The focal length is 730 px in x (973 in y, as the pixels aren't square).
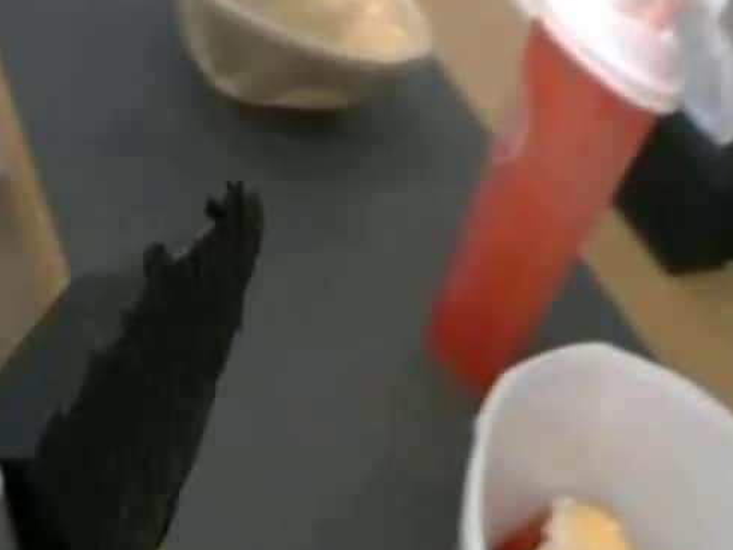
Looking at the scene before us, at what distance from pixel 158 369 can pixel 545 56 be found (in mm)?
290

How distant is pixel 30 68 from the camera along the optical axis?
0.470 m

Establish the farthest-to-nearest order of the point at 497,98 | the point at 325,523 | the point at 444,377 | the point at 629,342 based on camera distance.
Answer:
1. the point at 497,98
2. the point at 629,342
3. the point at 444,377
4. the point at 325,523

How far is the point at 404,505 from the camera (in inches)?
14.87

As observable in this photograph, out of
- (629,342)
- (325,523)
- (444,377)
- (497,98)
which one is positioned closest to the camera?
(325,523)

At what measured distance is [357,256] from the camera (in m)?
0.489

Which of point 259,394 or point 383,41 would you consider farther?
point 383,41

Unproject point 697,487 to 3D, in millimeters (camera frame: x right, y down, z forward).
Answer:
(170, 83, 357)

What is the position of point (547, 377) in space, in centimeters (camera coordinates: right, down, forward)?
(8.3, 3.5, 32.9)

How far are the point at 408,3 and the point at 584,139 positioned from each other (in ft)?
0.906

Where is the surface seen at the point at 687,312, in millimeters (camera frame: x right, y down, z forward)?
(293, 27, 631)

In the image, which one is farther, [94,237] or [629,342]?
[629,342]

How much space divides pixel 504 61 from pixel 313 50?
398 mm

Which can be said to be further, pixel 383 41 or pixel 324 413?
pixel 383 41

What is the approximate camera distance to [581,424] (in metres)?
0.354

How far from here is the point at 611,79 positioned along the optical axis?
33.1 centimetres

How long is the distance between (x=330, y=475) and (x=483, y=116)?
400 millimetres

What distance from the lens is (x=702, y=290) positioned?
0.671 m

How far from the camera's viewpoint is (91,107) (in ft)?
1.555

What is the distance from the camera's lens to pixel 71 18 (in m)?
0.518

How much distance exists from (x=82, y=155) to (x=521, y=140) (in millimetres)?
248

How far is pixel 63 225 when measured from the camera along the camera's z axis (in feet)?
1.334

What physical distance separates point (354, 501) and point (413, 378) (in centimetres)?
8.4
